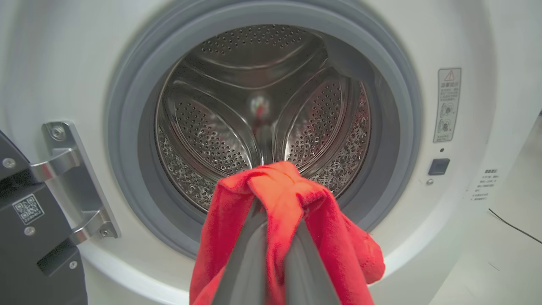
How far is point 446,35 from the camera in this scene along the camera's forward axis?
163mm

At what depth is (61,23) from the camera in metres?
0.12

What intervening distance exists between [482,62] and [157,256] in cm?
36.5

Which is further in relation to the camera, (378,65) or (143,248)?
(143,248)

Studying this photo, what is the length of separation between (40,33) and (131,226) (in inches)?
6.77

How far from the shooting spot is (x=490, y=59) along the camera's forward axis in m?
0.17

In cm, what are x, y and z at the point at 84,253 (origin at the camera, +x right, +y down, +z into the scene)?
(-18.5, 10.4, 20.1)

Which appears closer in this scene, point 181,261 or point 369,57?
point 369,57

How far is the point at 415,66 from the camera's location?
6.75 inches

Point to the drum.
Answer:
[263, 84]

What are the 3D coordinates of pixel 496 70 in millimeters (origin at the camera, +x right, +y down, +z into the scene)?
(200, -70, 171)

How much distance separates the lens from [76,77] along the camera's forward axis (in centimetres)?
13.6

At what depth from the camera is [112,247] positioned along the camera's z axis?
21.1cm

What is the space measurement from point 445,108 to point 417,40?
0.07 metres

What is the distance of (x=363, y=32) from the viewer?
148 mm

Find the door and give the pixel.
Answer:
(37, 254)

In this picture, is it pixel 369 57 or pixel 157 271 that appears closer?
pixel 369 57

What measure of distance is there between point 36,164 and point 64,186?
0.089 feet

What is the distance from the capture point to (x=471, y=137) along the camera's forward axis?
0.20 m
